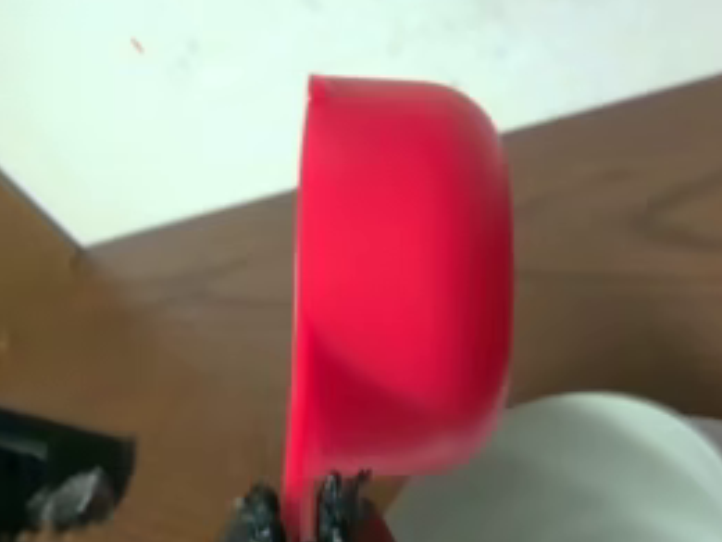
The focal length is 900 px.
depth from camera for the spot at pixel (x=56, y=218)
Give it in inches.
I'd say 38.7 inches.
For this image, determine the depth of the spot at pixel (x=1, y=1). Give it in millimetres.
Its depth is about 723 millimetres.
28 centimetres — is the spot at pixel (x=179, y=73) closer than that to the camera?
no
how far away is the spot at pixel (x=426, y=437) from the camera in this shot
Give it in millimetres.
Approximately 101 millimetres.
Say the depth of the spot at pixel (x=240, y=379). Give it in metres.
Around 0.591 metres.
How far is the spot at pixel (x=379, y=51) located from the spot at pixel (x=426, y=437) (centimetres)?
Roughly 51.5 centimetres in a straight line.
